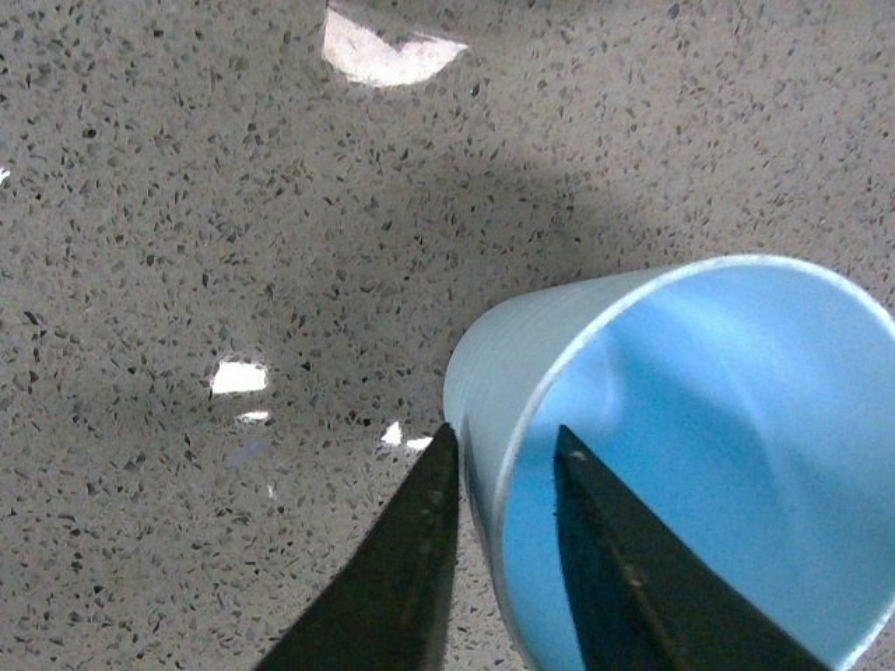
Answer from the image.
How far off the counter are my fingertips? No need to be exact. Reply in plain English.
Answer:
The drop is 2 inches.
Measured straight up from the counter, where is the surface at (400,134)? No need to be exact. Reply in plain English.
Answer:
It's 0 inches up.
